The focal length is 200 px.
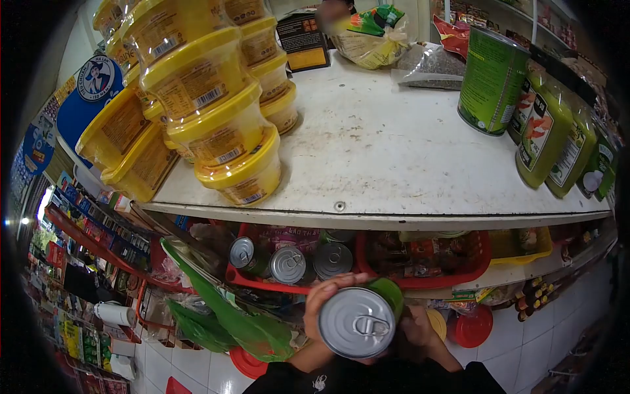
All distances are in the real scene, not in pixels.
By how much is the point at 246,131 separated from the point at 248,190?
4.5 centimetres

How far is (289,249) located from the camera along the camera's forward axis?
38.8 centimetres

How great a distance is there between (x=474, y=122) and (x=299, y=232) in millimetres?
466

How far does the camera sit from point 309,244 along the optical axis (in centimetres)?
48.9

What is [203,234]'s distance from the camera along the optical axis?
16.84 inches

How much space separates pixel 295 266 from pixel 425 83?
0.377 metres

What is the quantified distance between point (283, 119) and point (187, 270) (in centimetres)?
38.0

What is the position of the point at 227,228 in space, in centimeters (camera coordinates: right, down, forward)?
(-24.1, 7.8, 47.4)

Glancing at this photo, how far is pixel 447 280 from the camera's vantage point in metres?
0.338

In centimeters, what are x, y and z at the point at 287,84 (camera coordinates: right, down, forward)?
(-3.7, -12.1, 19.1)

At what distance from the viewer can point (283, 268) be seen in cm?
37.4

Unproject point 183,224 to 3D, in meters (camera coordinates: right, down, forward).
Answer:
(-0.422, 0.081, 0.510)

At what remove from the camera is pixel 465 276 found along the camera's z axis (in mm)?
319

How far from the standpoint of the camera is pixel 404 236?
0.395 metres

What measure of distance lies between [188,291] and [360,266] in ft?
2.221

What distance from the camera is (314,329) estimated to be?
0.570 ft

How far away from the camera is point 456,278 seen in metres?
0.329
